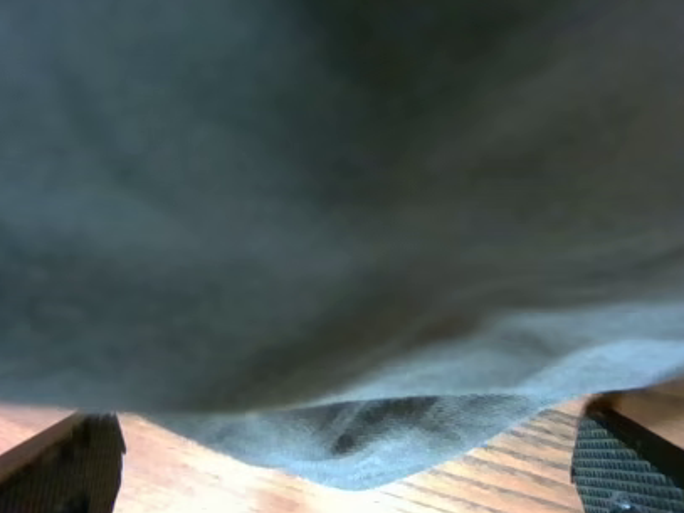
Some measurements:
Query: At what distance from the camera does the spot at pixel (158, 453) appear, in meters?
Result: 0.16 m
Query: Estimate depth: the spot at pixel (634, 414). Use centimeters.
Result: 9 cm
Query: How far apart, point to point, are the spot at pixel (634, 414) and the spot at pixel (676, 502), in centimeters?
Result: 3 cm
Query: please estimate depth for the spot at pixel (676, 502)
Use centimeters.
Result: 7 cm
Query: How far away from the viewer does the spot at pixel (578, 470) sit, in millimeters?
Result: 96 mm
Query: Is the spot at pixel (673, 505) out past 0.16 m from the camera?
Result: no
